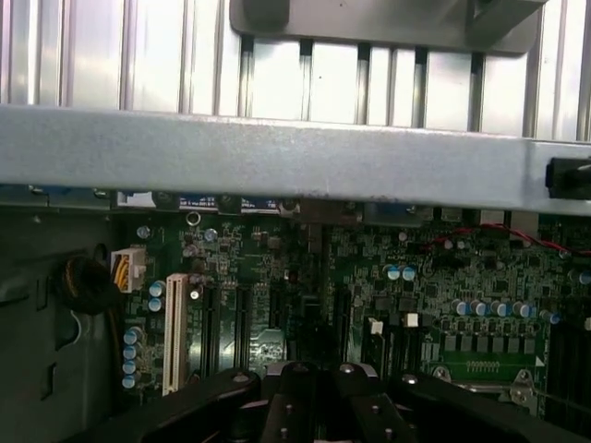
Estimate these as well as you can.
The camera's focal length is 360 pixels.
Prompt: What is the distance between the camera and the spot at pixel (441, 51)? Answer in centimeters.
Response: 24.9 cm

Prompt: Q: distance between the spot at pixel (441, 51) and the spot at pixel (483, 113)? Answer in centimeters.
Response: 5.2 cm

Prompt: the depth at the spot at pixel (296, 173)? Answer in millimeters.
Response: 77 mm

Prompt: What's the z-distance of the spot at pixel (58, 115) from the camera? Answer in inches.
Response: 2.9 in

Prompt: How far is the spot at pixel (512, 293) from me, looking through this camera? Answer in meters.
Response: 0.234 m

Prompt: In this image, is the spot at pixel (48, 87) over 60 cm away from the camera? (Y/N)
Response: N

